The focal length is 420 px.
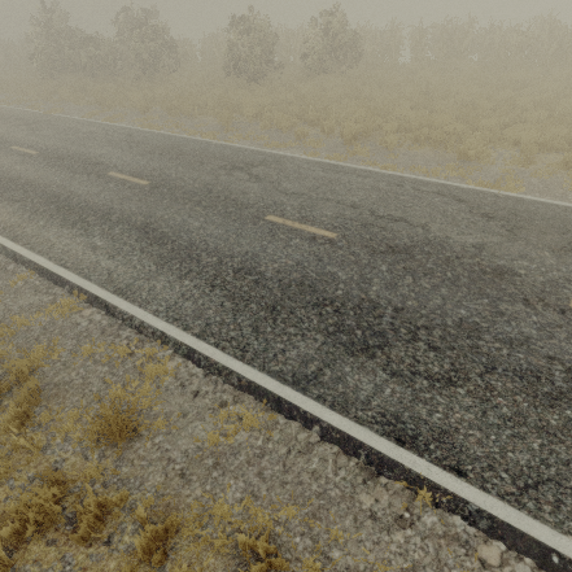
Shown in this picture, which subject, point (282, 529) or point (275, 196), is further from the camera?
point (275, 196)

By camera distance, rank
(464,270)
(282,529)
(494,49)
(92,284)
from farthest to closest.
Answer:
(494,49) → (92,284) → (464,270) → (282,529)

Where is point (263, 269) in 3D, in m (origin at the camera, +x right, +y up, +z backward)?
(-0.41, 0.27, -7.68)

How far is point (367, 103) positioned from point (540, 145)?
7060 millimetres

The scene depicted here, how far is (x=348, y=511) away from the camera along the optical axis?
4236mm

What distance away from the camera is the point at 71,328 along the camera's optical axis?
23.4 ft

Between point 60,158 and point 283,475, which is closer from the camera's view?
point 283,475

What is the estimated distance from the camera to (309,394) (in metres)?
5.36

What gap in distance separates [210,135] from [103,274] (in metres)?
8.07

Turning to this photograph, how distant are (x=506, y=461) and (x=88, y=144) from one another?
15.4 m

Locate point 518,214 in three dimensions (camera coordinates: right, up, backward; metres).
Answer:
(4.68, 1.39, -8.64)

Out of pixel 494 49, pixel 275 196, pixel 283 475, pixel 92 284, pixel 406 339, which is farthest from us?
pixel 494 49

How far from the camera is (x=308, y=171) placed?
11357mm

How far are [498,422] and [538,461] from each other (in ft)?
1.83

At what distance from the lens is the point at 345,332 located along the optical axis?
6175mm

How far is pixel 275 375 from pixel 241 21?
19.8m

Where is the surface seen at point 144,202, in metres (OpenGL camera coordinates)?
(-3.49, 1.99, -10.45)

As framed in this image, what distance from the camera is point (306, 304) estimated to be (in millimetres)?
6785

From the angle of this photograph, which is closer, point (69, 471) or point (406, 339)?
point (69, 471)

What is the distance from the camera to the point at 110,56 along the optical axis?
2466cm

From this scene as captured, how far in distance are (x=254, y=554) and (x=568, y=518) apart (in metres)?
3.11

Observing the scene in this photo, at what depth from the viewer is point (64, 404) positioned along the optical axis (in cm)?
576
